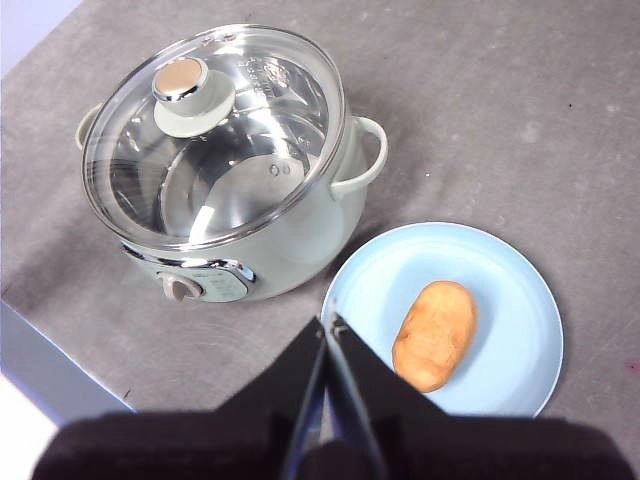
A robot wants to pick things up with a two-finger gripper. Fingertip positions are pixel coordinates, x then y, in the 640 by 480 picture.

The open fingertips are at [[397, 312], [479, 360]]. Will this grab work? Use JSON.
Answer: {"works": true}

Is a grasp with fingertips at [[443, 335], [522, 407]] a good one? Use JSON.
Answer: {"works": false, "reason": "finger_hits_object"}

